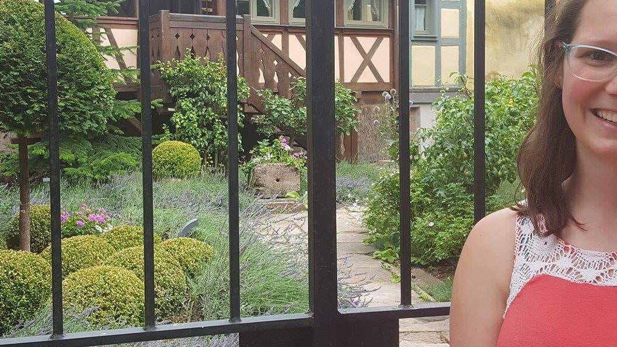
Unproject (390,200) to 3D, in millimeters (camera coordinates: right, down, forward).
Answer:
(723, 235, 7036)

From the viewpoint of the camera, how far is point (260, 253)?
16.4 feet

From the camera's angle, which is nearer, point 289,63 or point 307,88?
point 307,88

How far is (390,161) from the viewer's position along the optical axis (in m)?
8.77

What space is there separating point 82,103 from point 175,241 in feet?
5.82

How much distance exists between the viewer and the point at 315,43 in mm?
1399

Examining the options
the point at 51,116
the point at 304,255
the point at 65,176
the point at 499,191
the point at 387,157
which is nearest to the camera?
the point at 51,116

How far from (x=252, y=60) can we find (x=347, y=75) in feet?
6.53

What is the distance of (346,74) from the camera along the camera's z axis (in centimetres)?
1309

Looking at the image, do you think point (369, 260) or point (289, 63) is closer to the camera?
point (369, 260)

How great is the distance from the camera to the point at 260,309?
4305 millimetres

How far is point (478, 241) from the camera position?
1236 millimetres

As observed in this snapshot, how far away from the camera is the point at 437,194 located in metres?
6.52

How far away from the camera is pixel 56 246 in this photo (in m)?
1.33

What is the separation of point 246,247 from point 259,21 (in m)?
8.50

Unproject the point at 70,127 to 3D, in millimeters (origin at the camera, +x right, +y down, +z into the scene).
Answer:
(-1860, -360, 6262)

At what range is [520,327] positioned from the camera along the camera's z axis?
3.67 ft

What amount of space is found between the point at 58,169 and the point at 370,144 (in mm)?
11845

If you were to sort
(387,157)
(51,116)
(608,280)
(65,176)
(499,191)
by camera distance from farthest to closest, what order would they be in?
(387,157)
(65,176)
(499,191)
(51,116)
(608,280)

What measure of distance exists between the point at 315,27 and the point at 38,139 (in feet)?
28.8

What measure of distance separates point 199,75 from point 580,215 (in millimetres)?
10033

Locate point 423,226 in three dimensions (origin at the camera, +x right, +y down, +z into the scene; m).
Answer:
(0.92, 0.42, 6.33)

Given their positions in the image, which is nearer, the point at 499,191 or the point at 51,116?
the point at 51,116
